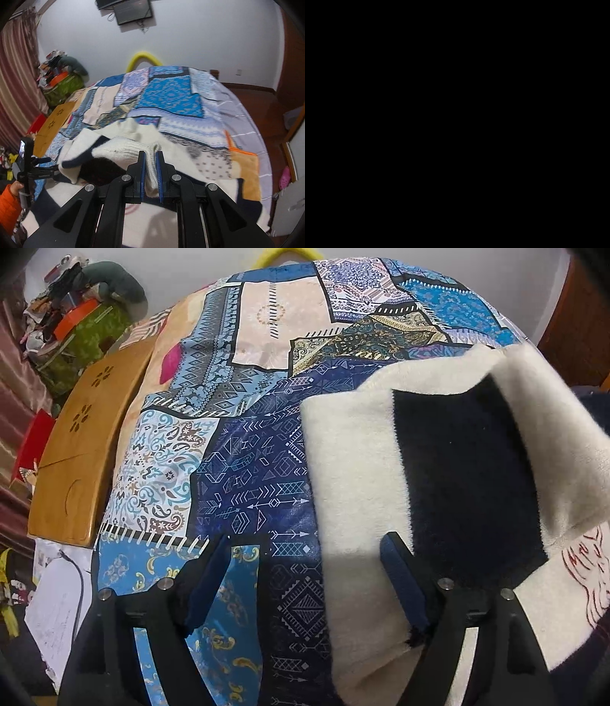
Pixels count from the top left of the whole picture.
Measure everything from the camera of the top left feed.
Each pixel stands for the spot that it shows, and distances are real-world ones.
[request] For the log: distance between pixel (209, 90) and pixel (238, 68)?
[reply] roughly 125.0 cm
[request] Straight-line distance, pixel (81, 110) to pixel (134, 79)?
[reply] roughly 35.0 cm
[request] Along the viewing direction, how far away is pixel (81, 110)?
[reply] roughly 59.1 cm
